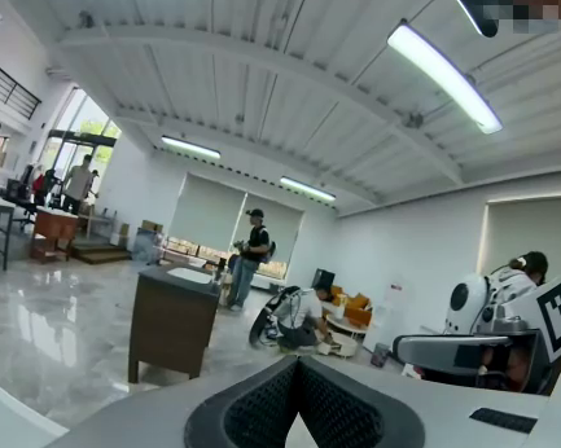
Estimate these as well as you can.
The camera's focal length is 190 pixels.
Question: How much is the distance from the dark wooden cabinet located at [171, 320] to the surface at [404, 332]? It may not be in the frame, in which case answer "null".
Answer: 3.05 m

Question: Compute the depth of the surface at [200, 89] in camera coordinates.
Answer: 2.47 m

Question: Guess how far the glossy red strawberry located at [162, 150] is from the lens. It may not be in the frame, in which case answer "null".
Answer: null

